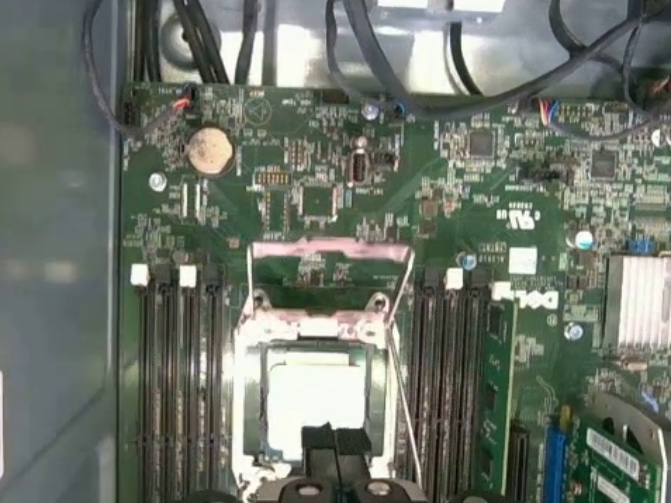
Tell me the distance between the camera and the surface at column 408, row 277. Roughly 10.3 in from the viewpoint.
Tell me the distance between the camera and the surface at column 532, row 37. Roughly 10.7 in from the viewpoint.
Tell me the distance between the camera and the surface at column 259, row 61. Roughly 10.3 in from the viewpoint.
Tell me the distance between the camera and the surface at column 214, row 82. Roughly 10.1 in from the viewpoint.
